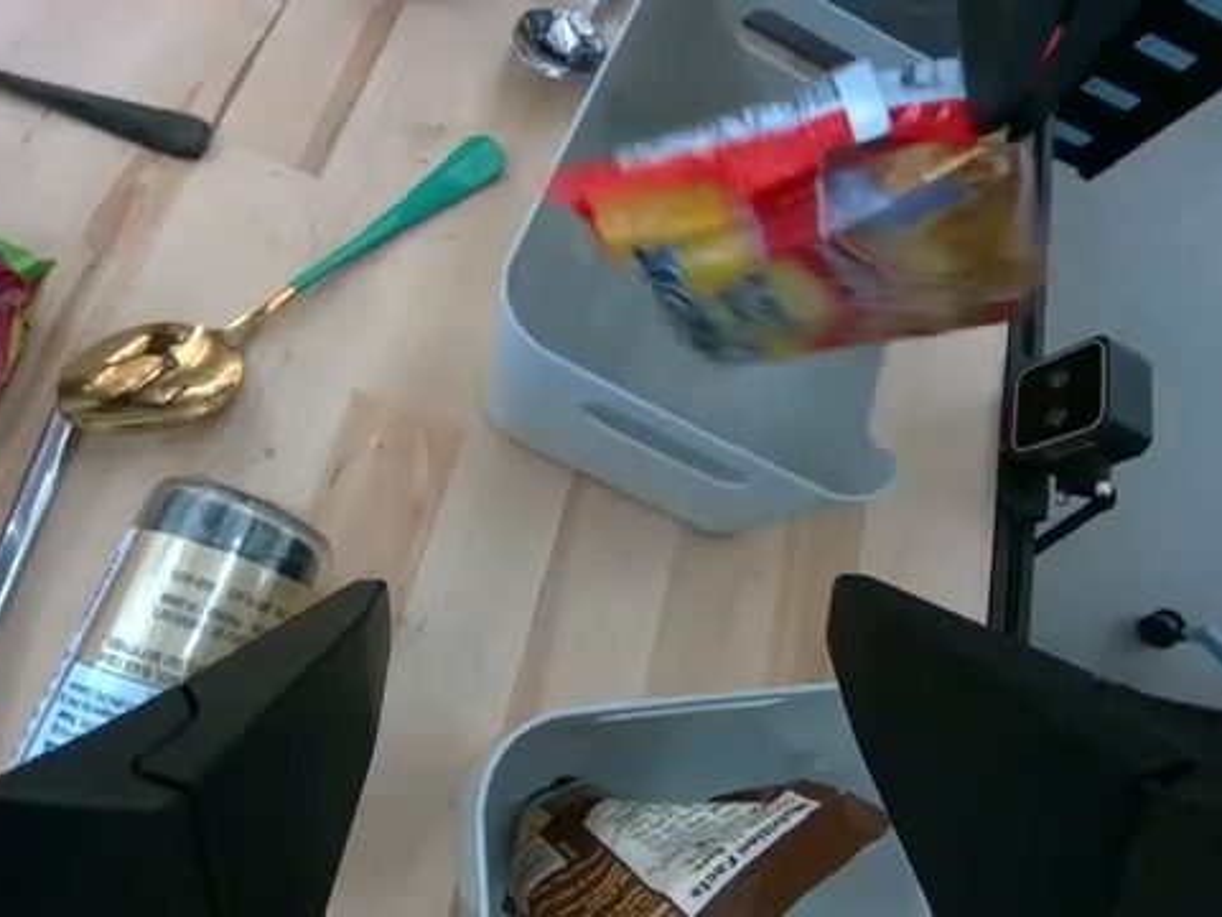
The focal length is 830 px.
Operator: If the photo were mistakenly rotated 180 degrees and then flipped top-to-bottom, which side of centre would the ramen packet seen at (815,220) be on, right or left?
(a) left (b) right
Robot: a
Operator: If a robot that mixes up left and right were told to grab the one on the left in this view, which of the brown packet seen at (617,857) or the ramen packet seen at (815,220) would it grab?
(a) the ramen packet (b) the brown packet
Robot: a
